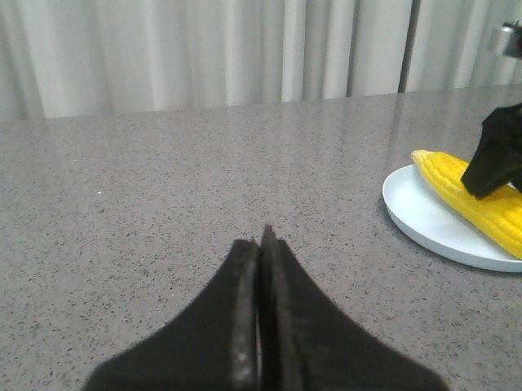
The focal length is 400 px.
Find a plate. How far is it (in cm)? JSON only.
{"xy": [419, 212], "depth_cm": 42.3}
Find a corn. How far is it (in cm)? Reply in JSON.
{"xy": [495, 213], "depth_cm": 36.0}
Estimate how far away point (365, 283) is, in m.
0.337
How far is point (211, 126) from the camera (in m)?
0.656
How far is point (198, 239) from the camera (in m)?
0.389
